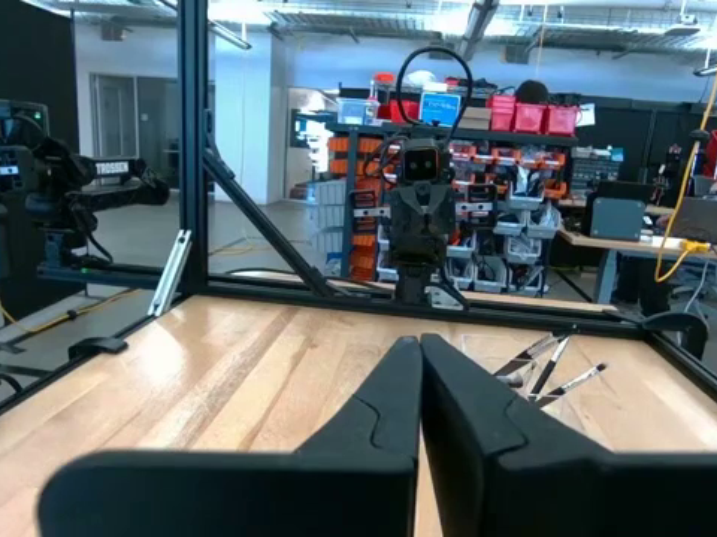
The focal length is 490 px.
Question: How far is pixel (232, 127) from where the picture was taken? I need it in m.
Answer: 5.00

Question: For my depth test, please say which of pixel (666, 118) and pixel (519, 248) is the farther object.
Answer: pixel (666, 118)

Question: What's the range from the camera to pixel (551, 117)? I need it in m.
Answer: 2.07

